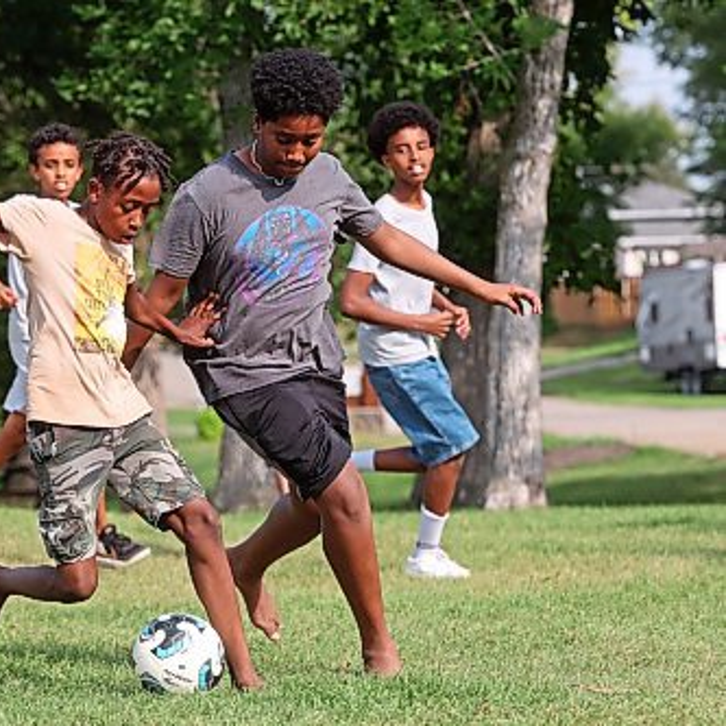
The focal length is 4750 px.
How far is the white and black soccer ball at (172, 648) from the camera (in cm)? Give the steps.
Endpoints: (131, 653), (224, 653)
Real span ≈ 29.1 cm
Span in pixels = 224 - 131 = 93 px
Distance = focal length × real span / span in pixels = 4750 × 29.1 / 93 = 1486.3 cm
